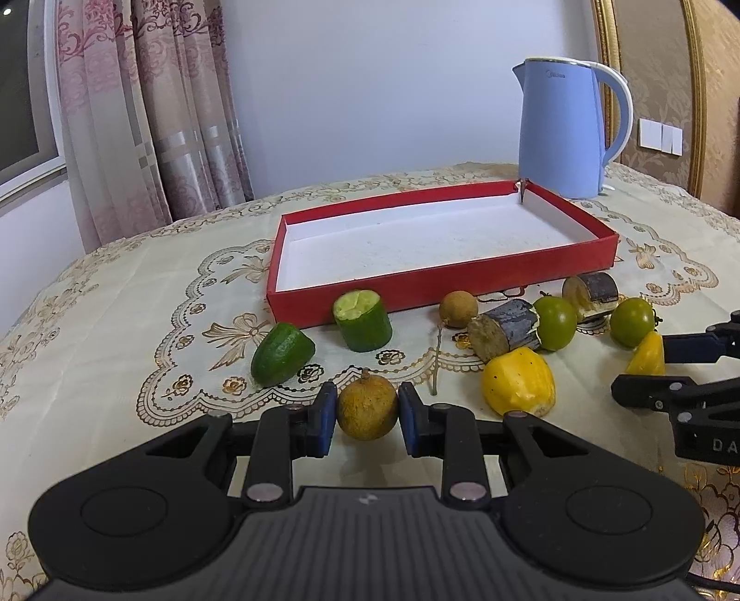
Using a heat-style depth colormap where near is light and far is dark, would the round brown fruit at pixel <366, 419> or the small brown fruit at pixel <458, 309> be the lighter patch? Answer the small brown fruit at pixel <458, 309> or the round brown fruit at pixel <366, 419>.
the round brown fruit
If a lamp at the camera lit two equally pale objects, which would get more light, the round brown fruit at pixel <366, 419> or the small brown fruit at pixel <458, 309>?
the round brown fruit
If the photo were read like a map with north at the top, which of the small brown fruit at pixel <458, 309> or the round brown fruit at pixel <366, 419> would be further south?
the round brown fruit
